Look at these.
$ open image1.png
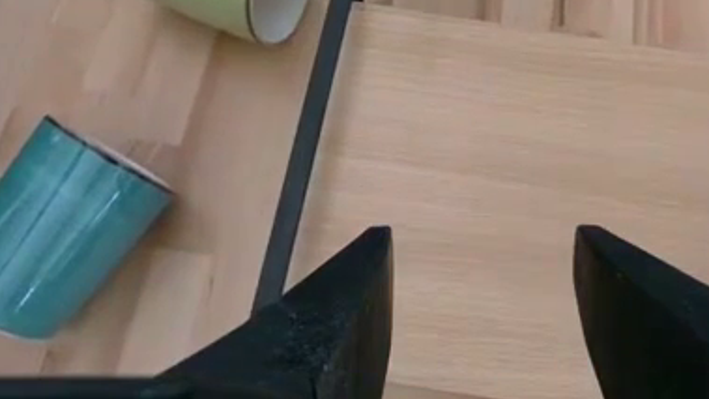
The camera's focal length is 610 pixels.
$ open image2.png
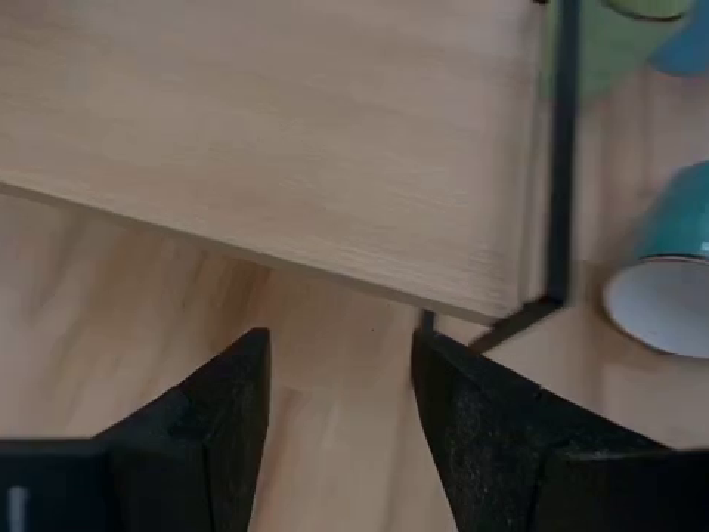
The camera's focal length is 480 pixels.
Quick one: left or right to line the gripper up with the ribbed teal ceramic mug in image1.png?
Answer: Left.
